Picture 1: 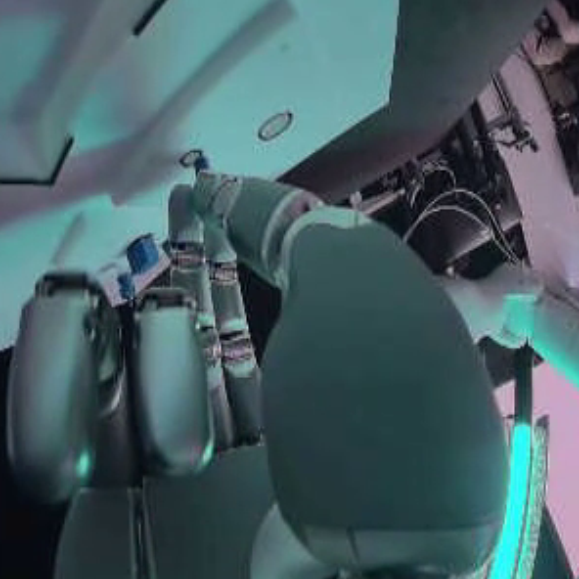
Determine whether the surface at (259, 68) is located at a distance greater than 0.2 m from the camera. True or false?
false

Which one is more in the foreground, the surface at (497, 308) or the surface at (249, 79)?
the surface at (249, 79)

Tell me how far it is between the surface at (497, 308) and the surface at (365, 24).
around 0.452 m

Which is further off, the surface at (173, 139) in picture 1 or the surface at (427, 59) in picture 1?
the surface at (427, 59) in picture 1

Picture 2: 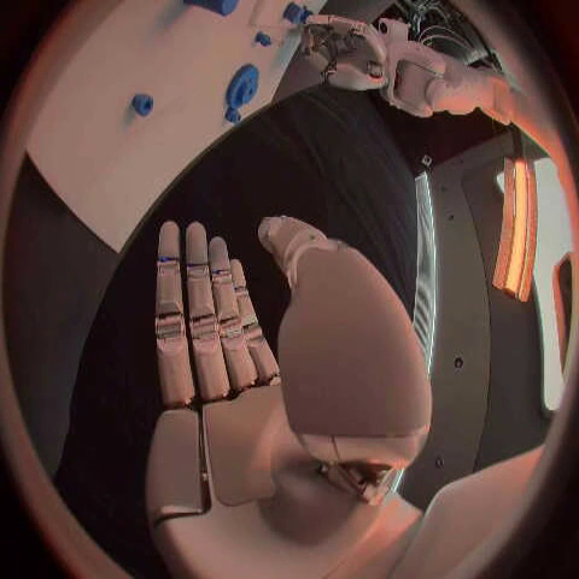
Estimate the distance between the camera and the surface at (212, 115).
around 0.164 m

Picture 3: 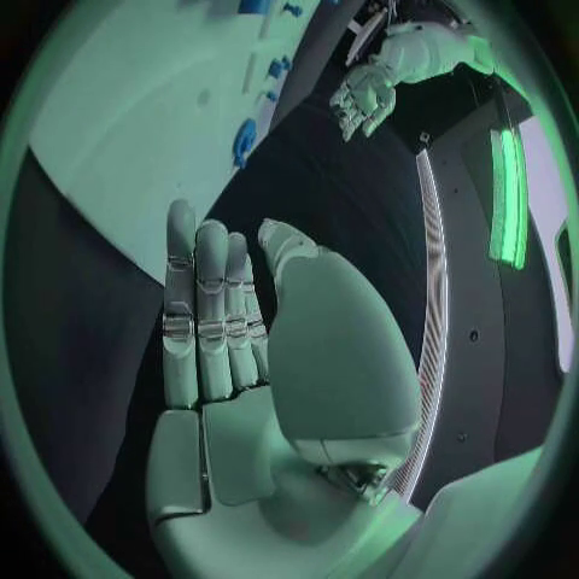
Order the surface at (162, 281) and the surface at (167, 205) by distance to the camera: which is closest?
the surface at (167, 205)

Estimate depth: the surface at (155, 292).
around 0.205 m

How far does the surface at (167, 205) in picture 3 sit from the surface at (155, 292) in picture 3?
around 0.116 m

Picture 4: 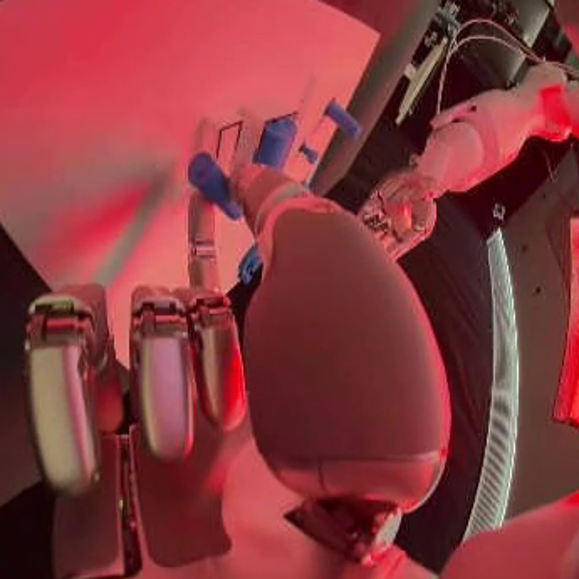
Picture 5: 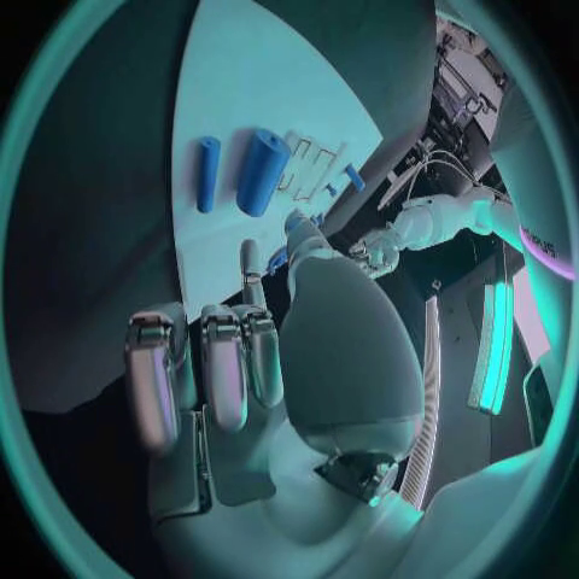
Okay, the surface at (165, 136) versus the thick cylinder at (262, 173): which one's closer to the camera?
the surface at (165, 136)

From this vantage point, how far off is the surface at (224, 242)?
around 0.206 m

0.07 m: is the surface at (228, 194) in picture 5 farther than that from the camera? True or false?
true

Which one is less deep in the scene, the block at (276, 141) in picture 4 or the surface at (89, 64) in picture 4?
the surface at (89, 64) in picture 4

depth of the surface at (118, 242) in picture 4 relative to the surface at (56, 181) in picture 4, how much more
around 0.055 m

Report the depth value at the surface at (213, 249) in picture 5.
around 0.201 m

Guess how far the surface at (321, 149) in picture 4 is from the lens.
around 0.331 m

